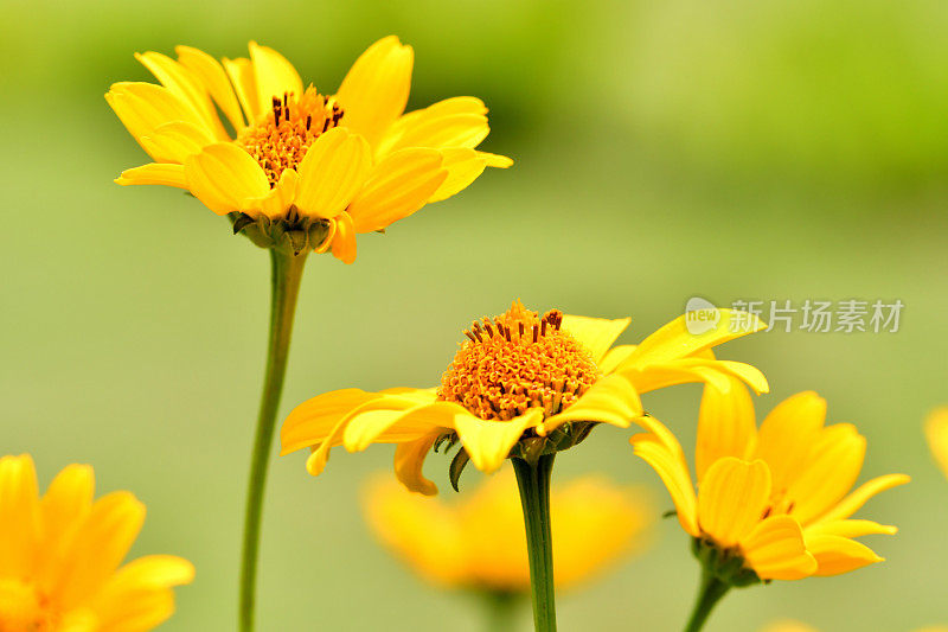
- size check: the yellow daisy flower near (519, 390) or the flower disc florets near (518, 366), which wins? Answer in a sentence.
- The yellow daisy flower is larger.
- how big is the background flower near (499, 537) lengthwise
(Unit: metres) A rough figure will do. Answer in a sentence.
- My estimate is 0.07 m.
- Depth-wise, the flower disc florets near (518, 366) or the background flower near (499, 537): which comes first? Tell me briefly.
- Should be the flower disc florets.
- Where along the depth axis is the yellow petal near (690, 342), counting from the camera in metres? A rough figure will do. Tell me briefly.
- Looks like 0.21 m.
